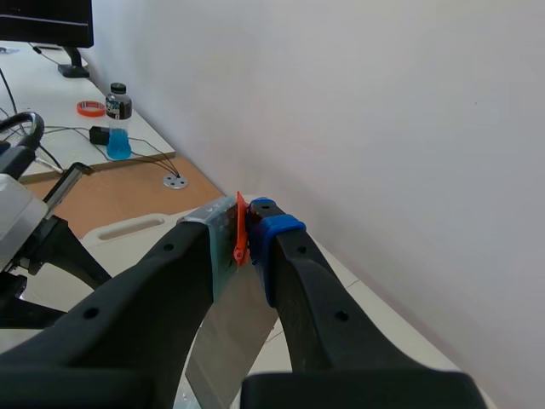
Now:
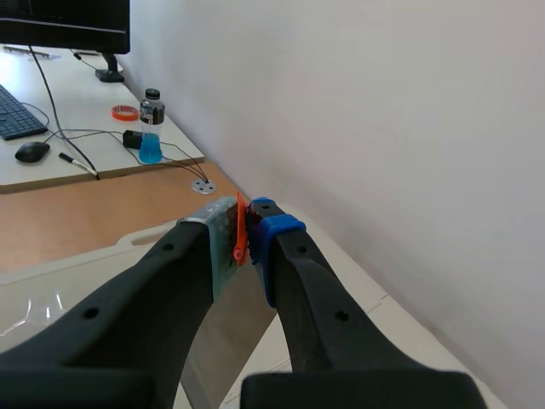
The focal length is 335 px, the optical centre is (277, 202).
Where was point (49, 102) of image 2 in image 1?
[8, 99]
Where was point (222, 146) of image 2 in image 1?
[193, 140]
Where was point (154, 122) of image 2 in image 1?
[121, 117]
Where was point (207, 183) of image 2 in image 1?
[178, 178]
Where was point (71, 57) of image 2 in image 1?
[30, 51]
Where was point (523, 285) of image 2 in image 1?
[479, 262]
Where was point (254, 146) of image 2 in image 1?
[224, 139]
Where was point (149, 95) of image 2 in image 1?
[115, 90]
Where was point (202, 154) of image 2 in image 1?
[173, 149]
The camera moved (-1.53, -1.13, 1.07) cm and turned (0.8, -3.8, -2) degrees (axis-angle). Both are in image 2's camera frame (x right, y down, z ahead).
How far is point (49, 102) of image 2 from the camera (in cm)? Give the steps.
In image 1: (8, 99)
Lens distortion: small
Corrected for the turn = (8, 99) rotated by (-0.8, 3.8, 2) degrees = (47, 100)
Parallax in x = 47 - 49 = -2 px, too small to triangulate
Depth ≈ 115.2 cm
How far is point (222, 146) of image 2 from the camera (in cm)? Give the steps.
In image 1: (193, 140)
Lens distortion: small
Corrected for the turn = (193, 140) rotated by (-0.8, 3.8, 2) degrees = (219, 143)
Parallax in x = 219 - 222 = -3 px, too small to triangulate
Depth ≈ 107.5 cm
